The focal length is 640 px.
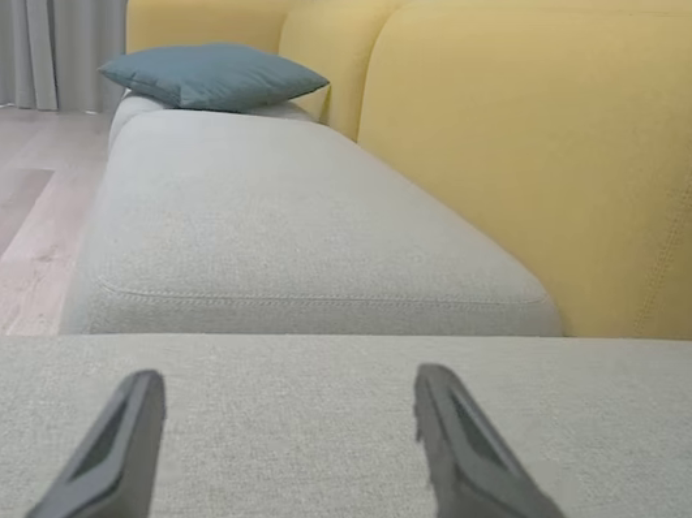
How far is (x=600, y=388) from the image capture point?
45.1cm

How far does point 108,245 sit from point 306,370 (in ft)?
1.228

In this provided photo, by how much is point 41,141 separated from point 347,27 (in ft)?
5.145

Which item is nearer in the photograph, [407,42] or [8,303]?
[8,303]

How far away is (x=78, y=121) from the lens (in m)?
3.209

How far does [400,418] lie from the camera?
0.374 m

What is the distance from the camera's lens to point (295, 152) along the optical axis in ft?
3.911

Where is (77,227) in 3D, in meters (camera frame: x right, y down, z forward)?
(-0.749, -0.091, 1.741)

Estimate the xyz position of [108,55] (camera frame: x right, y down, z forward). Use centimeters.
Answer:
(-127.3, -109.3, 344.4)

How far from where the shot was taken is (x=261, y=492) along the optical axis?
11.67 inches

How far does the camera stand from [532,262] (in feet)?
2.903

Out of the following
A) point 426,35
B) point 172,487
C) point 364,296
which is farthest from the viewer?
point 426,35

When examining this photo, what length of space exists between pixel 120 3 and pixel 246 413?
11.657 ft

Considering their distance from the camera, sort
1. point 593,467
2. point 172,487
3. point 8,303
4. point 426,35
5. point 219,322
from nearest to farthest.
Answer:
point 172,487 → point 593,467 → point 219,322 → point 8,303 → point 426,35

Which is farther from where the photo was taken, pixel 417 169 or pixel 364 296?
pixel 417 169

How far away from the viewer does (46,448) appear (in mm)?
306

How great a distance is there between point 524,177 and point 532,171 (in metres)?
0.018

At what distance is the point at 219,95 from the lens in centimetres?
164.4

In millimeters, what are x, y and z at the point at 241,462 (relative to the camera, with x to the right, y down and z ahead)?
(-53, 105, 316)

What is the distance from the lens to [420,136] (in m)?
1.300

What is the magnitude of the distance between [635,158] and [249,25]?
229.1 centimetres

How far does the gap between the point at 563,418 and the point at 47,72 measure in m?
3.615

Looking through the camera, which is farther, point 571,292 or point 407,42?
point 407,42
